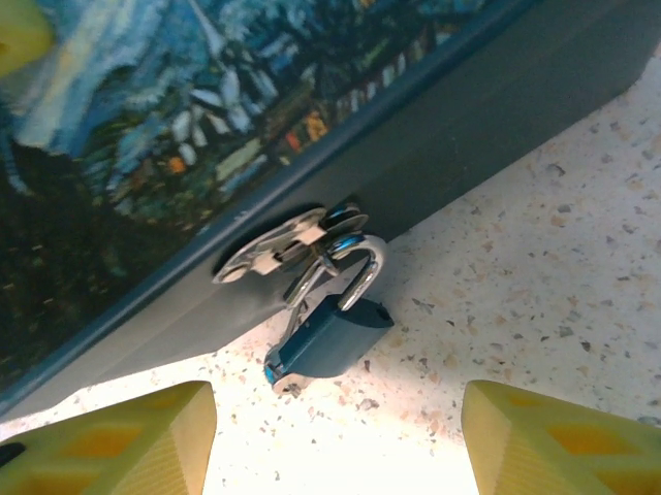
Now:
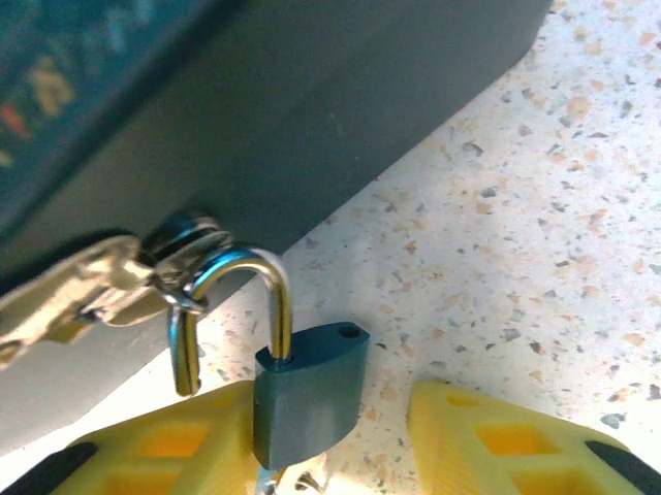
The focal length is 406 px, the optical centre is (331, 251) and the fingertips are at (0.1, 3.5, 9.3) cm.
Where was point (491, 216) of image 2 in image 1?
[563, 228]
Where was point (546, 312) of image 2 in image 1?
[601, 318]
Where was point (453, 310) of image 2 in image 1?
[517, 303]
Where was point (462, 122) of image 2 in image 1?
[550, 146]
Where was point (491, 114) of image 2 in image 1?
[578, 142]
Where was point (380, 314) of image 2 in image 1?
[453, 296]
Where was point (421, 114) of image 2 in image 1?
[519, 140]
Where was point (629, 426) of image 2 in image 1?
out of view
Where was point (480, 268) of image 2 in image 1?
[546, 272]
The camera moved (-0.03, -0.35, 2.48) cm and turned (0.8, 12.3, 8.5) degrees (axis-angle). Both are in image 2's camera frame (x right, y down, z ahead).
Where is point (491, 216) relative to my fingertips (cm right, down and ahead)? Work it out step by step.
Same point in image 1: (563, 228)
Lens distortion: small
Without the rotation = (563, 228) rotated by (-0.8, -12.3, -8.5) degrees = (454, 211)
Shift in x = 454 - 491 = -37 px
Pixels from centre = 454 - 331 = 123 px
Depth = (focal length · move right - pixels from centre · move ahead) / shift = (406 · (-0.03) - 123 · 2.48) / (-37) = (-12.18 - 305.04) / (-37) = -317.22 / (-37) = 8.6 cm
Right of the camera = (x - centre x) · depth / focal length = (491 - 331) · 8.6 / 406 = 3.4 cm
Down from the camera = (y - centre y) · depth / focal length = (216 - 251) · 8.6 / 406 = -0.7 cm
From the fingertips = (right, down, depth) - fingertips = (3.4, -0.7, 8.6) - (0.1, 3.5, 9.3) = (3.3, -4.2, -0.7) cm
Between the fingers? no
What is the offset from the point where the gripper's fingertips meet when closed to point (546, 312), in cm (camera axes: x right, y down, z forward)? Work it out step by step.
Same point in image 1: (601, 318)
Lens distortion: small
Without the rotation = (601, 318) rotated by (-0.8, -12.3, -8.5) degrees = (496, 286)
Shift in x = 496 - 546 = -50 px
Pixels from centre = 496 - 331 = 165 px
Depth = (focal length · move right - pixels from centre · move ahead) / shift = (406 · (-0.03) - 165 · 2.48) / (-50) = (-12.18 - 409.2) / (-50) = -421.38 / (-50) = 8.4 cm
Right of the camera = (x - centre x) · depth / focal length = (546 - 331) · 8.4 / 406 = 4.4 cm
Down from the camera = (y - centre y) · depth / focal length = (312 - 251) · 8.4 / 406 = 1.3 cm
From the fingertips = (right, down, depth) - fingertips = (4.4, 1.3, 8.4) - (0.1, 3.5, 9.3) = (4.3, -2.2, -0.9) cm
Between the fingers? no
